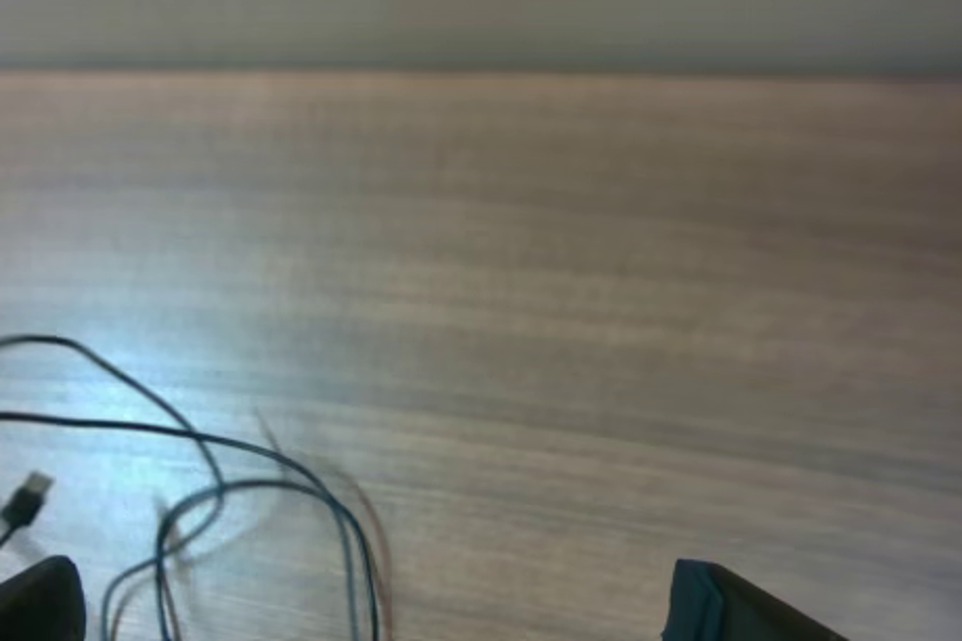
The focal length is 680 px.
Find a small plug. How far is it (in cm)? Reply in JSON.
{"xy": [22, 510], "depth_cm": 40.6}
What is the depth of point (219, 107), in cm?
47.7
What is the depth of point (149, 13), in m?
0.458
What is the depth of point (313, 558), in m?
0.364
